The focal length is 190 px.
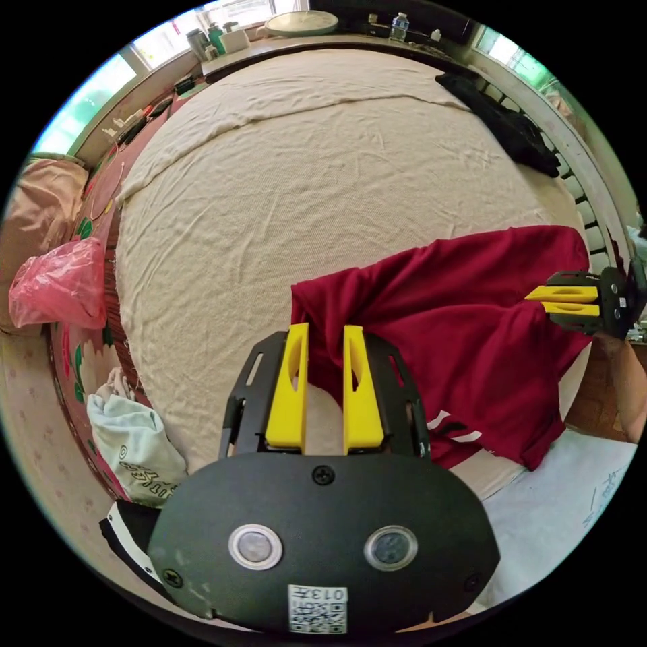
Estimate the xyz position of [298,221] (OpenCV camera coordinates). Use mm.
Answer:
(-31, -119, 191)

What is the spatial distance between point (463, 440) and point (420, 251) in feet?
0.79

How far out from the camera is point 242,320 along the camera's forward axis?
0.640 ft

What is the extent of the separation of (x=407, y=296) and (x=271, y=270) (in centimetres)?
14.7

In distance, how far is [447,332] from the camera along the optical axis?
18.5 cm

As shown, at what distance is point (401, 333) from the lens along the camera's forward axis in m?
0.19

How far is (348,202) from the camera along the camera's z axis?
7.46 inches

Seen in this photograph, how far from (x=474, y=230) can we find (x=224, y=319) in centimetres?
33.7

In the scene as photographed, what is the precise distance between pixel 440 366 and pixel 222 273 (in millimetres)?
268

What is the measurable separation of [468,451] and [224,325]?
35.4 centimetres

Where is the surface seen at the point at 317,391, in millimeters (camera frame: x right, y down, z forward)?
(-9, 68, 196)

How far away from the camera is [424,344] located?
0.19 meters

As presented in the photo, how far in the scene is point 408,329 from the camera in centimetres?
18.8

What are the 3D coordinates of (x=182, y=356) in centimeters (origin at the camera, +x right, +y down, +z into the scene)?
(-18.2, 3.6, 19.8)

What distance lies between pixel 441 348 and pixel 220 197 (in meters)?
0.33

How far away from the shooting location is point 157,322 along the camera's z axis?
197mm

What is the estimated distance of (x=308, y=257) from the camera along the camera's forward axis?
0.631 feet

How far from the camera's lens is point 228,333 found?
0.20m
